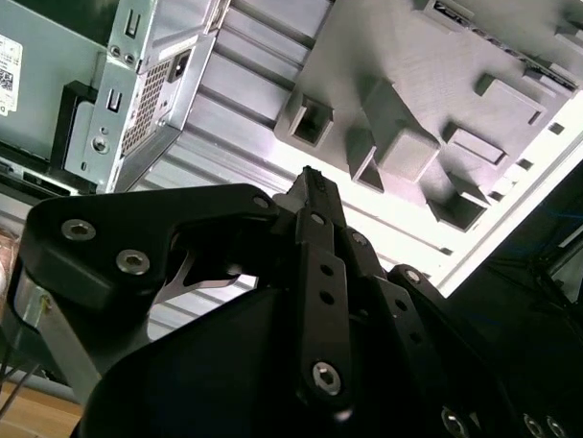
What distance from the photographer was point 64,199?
0.08 meters

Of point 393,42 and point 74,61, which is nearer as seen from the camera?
point 74,61

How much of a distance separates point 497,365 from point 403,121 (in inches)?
5.96

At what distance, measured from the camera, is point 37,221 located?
7.5 centimetres

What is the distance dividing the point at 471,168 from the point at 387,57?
13.5 cm

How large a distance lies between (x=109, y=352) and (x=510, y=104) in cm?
35.7

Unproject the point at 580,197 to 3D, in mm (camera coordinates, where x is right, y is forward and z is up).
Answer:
(955, 1253, 71)

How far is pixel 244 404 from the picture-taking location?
63 mm

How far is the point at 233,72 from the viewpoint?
0.34 metres

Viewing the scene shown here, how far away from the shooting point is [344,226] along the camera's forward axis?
13.3 cm

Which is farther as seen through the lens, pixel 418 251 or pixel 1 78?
pixel 418 251

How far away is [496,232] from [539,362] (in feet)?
5.33

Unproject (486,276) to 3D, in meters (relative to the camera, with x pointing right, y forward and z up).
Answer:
(0.706, 1.377, -0.206)

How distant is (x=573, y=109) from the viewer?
33.8 cm

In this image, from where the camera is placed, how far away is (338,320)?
0.267 ft

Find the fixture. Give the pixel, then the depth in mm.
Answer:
(441, 75), 322 mm

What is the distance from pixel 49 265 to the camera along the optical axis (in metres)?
0.07

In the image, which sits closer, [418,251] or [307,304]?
[307,304]
